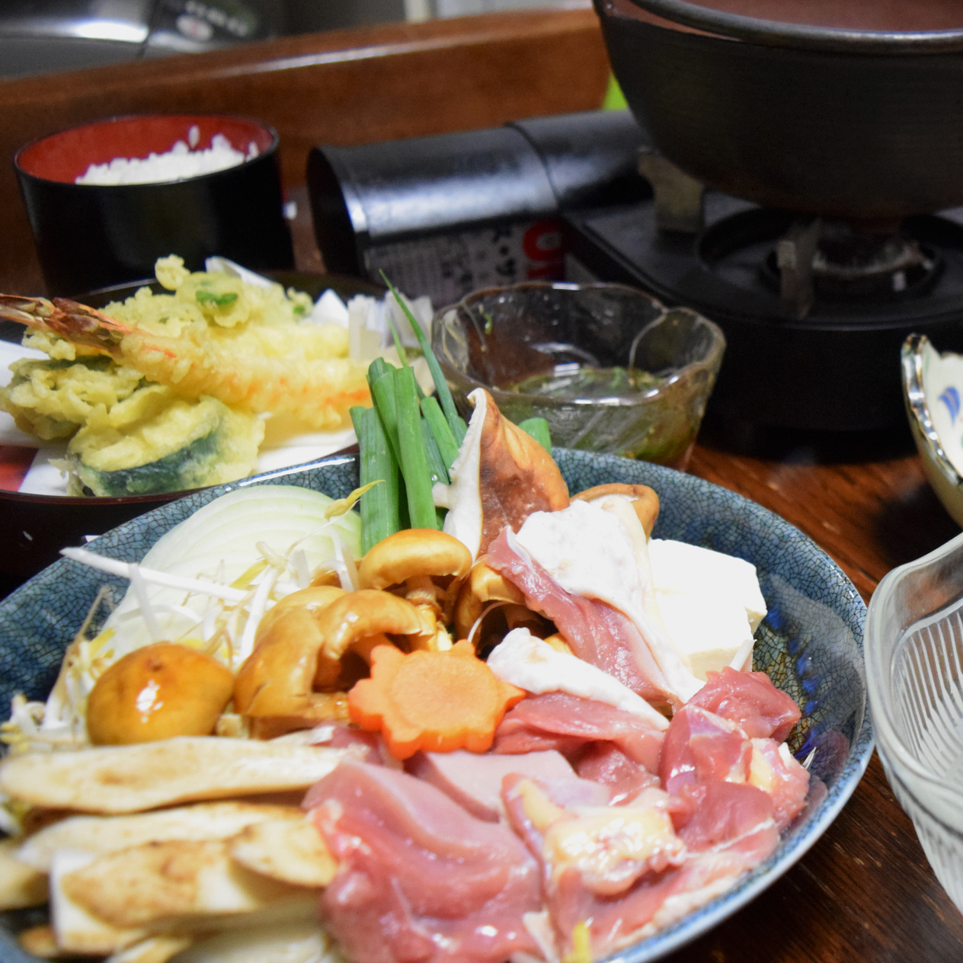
Depth estimate for the carrot flower slice seen at (430,700), please.

14.6 in

Camera distance of the tofu block seen at (707,604)?

16.4 in

Find which of the spot at (129,258) and the brown mushroom cap seen at (513,477) lies farther from the camera.

the spot at (129,258)

Give the depth of the raw chicken slice seen at (601,576) relative to the camera.

16.1 in

